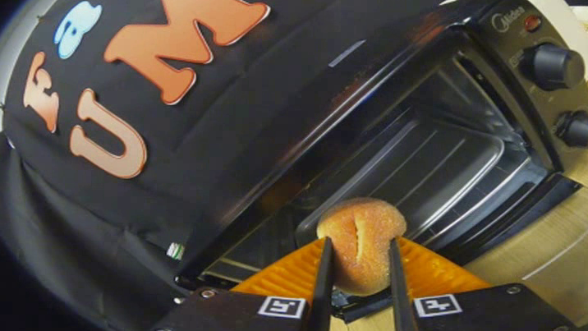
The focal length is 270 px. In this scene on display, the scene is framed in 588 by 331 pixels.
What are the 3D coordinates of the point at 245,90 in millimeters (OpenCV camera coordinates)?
(-128, -206, 633)

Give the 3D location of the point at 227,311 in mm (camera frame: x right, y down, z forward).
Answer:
(-26, 57, 77)

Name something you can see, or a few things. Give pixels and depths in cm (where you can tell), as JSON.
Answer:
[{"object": "black toaster oven", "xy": [404, 112]}, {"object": "white appliance", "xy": [572, 22]}, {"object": "wire rack", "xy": [420, 162]}, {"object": "small golden bread roll", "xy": [360, 244], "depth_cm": 14.1}]

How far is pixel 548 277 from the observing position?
110 mm

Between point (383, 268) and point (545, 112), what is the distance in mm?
149

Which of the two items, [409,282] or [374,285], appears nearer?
[409,282]

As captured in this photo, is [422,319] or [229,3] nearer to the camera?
[422,319]

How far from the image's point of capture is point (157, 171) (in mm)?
768

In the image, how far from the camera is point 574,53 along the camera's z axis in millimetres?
68

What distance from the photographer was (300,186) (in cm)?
15.7

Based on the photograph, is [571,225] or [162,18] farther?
[162,18]

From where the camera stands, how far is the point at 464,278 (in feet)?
0.282

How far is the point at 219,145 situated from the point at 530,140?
69.3cm

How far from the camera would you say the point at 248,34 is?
559 millimetres

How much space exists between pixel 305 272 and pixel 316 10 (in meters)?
0.619

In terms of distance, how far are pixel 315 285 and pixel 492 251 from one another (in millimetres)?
174

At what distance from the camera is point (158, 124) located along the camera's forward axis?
688 mm

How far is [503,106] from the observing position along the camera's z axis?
12.3cm
